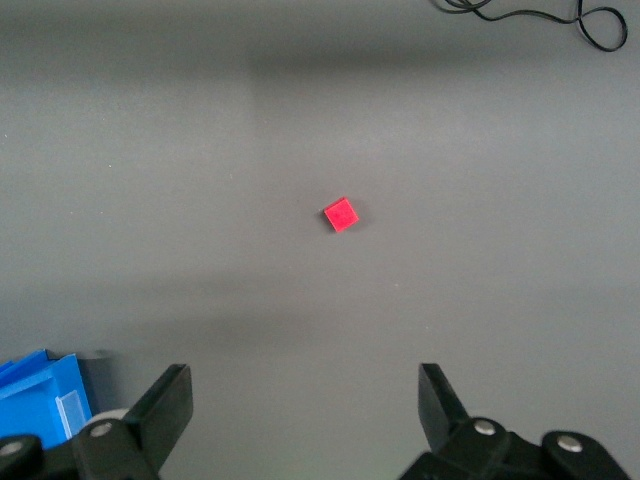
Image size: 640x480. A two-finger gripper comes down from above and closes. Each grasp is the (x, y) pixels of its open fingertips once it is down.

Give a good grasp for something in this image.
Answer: [[324, 225], [358, 204]]

